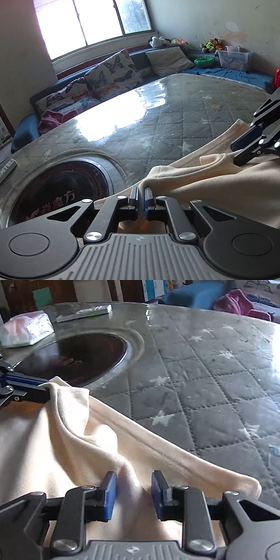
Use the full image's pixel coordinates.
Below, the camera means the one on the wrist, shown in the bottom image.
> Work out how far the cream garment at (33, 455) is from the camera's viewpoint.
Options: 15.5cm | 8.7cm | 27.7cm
15.5cm
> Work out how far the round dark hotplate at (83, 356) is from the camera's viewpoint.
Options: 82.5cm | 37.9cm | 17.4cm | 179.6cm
37.9cm
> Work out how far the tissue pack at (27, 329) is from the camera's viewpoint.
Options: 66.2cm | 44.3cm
44.3cm
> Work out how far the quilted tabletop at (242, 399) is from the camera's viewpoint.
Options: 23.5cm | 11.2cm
23.5cm
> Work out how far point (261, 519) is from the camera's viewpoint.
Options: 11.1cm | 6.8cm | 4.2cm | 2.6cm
6.8cm
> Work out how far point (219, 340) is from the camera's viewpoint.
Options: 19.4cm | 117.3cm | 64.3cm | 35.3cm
35.3cm
